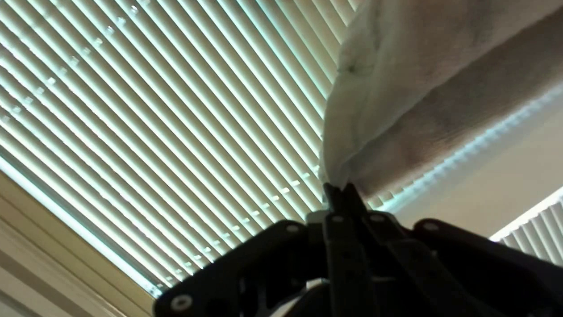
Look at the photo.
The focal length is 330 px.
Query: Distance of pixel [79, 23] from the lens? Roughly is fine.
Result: 402 mm
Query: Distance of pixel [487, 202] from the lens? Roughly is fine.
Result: 517 mm
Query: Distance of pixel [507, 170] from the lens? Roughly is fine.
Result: 513 mm
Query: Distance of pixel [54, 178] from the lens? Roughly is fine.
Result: 458 mm
